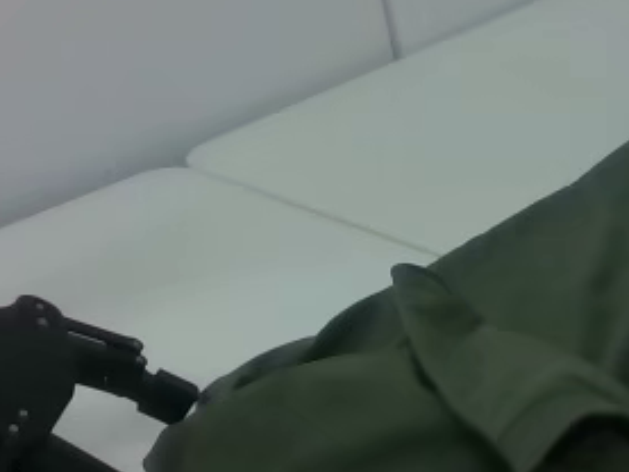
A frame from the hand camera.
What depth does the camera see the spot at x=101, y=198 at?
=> 885 mm
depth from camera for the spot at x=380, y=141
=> 872 mm
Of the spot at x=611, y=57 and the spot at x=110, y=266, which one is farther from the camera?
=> The spot at x=611, y=57
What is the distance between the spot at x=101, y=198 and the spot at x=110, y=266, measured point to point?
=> 115 mm
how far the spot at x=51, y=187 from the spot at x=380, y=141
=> 210 mm
